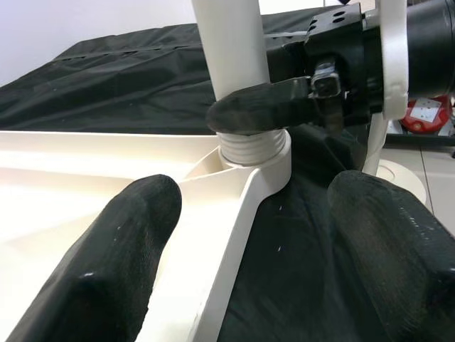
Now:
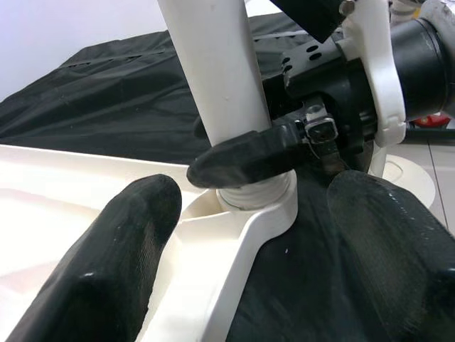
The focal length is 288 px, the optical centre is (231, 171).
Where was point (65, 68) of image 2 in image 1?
[59, 62]
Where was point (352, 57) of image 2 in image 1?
moved
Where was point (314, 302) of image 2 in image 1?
[306, 301]
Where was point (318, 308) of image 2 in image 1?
[310, 307]
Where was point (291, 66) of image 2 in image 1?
moved
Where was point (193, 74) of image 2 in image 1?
moved
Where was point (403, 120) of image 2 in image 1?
moved
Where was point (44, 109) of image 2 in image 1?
[36, 101]
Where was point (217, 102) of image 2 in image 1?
moved
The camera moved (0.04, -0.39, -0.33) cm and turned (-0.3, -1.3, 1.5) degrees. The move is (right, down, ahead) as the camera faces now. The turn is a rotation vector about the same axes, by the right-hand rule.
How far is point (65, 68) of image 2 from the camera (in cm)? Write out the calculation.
In image 1: (59, 62)
Lens distortion: small
With the camera's turn undone = (59, 62) rotated by (0.3, 1.3, -1.5) degrees = (65, 66)
Shift in y = 66 - 68 = -2 px, too small to triangulate
Estimated depth ~ 58.9 cm
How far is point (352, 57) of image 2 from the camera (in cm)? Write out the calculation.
In image 1: it moved, so can't triangulate
Estimated depth ~ 12.4 cm
